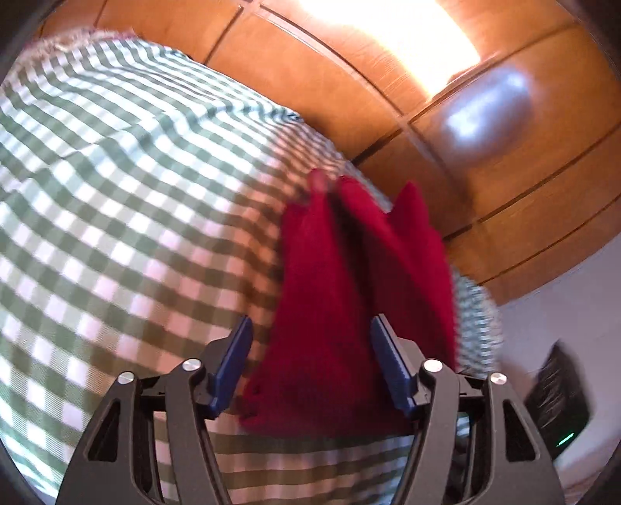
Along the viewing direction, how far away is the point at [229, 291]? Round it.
7 in
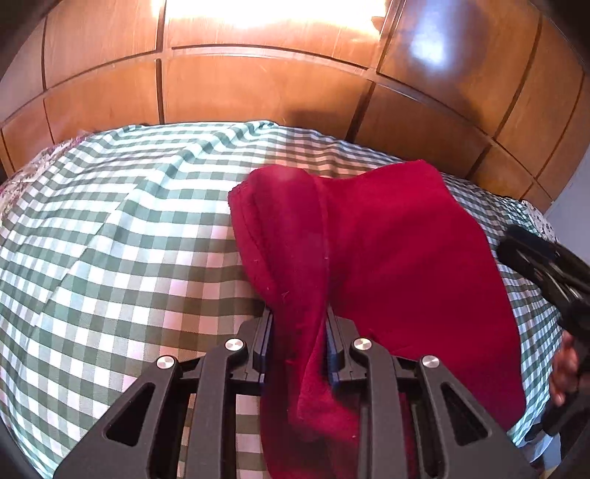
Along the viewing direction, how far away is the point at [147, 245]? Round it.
7 in
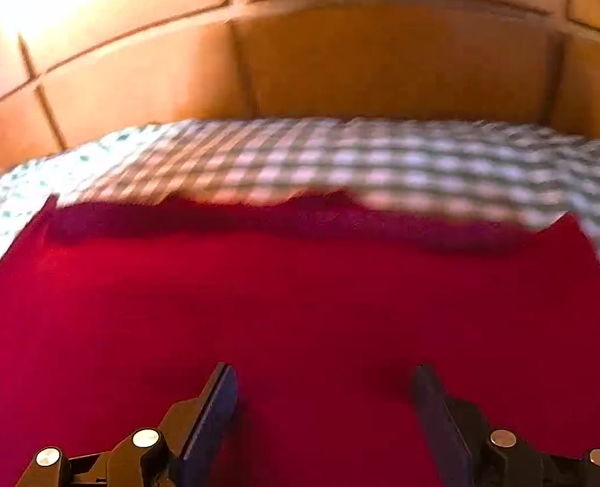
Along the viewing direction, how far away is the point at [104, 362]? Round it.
5 in
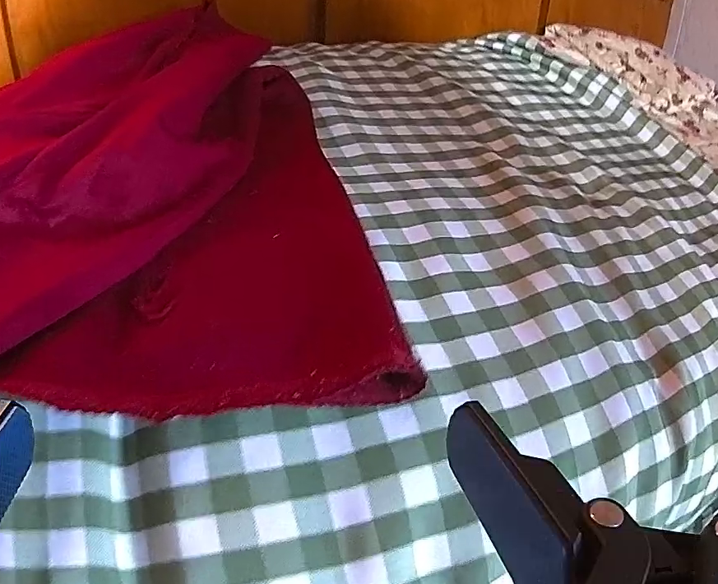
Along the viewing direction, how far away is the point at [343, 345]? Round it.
9 in
